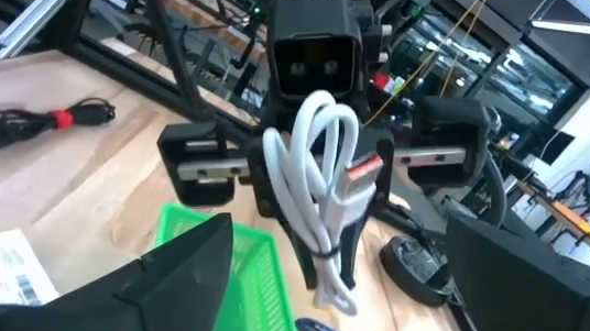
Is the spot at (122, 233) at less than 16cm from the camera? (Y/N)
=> N
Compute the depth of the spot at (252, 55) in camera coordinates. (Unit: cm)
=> Approximately 150.7cm
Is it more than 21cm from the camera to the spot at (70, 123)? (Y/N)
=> Y
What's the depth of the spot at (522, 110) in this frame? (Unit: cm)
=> Approximately 414.8cm
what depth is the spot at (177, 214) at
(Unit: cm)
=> Approximately 32.2cm
